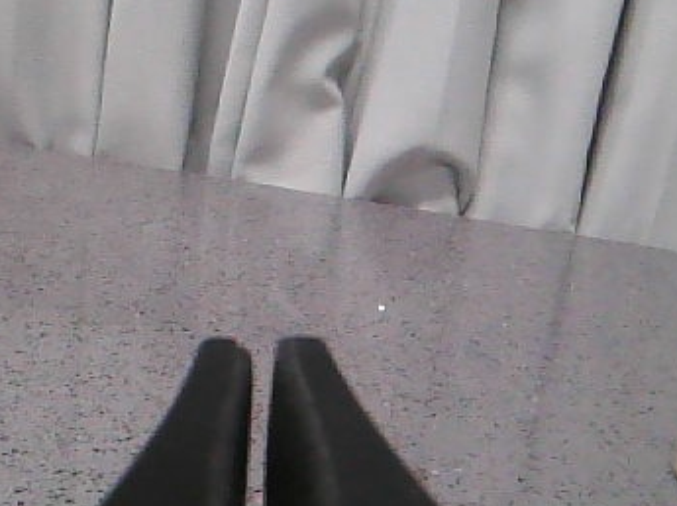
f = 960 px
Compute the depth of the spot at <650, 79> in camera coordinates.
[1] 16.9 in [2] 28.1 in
[2]
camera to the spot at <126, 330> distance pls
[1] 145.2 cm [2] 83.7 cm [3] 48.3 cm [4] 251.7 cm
[3]
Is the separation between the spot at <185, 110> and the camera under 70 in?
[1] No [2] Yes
[2]
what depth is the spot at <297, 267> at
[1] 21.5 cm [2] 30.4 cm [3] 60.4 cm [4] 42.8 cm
[3]
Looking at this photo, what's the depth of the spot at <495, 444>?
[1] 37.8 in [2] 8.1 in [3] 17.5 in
[3]
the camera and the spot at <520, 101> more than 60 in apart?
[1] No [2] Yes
[1]
